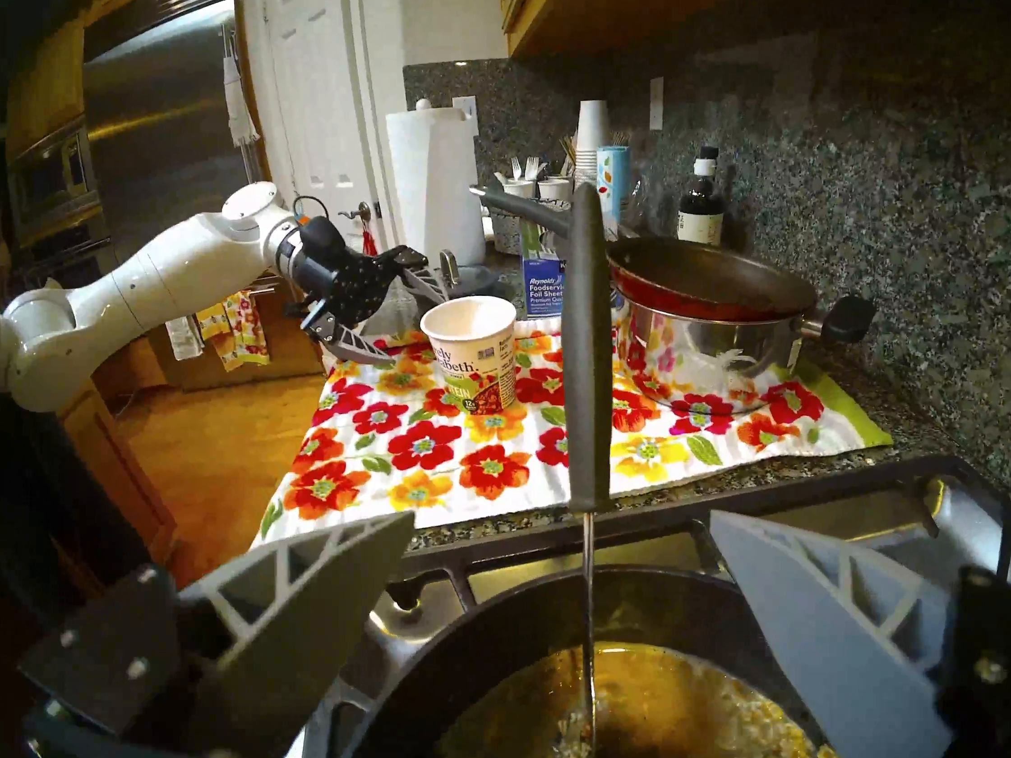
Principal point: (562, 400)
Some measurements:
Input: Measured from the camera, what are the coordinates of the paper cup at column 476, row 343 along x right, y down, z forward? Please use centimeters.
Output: (-7.6, -5.0, 38.3)
